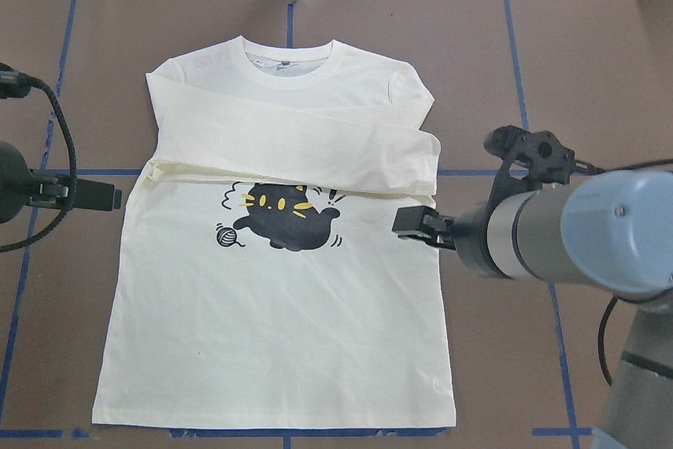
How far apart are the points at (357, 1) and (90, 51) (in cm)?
49.4
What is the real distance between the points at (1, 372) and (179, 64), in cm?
57.0
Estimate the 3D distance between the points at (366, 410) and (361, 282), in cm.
18.5
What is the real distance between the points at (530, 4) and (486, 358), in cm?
67.0
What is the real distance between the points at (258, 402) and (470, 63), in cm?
68.2
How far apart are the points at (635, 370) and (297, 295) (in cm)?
48.8
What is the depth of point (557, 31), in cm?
100.4
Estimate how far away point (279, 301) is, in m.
0.82
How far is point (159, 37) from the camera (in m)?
0.99
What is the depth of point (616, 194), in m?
0.35
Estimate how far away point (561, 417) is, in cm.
76.7
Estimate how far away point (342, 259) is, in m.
0.84
